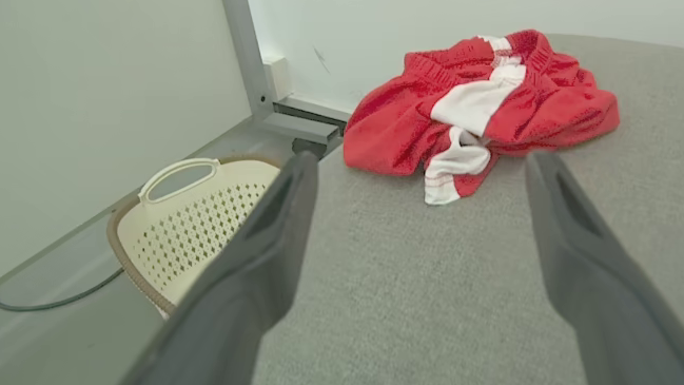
From where the picture was taken, point column 212, row 171 is about 825 mm away.
The camera is separated from point column 200, row 307 by 77 mm.
Point column 13, row 62 sits 710 mm from the camera.
Measured from the camera, point column 83, row 261 sits behind point column 451, row 118 by 617 mm.
Measured from the camera, point column 430, row 55 is 427 mm away.
The depth of point column 671, row 262 is 250 mm.
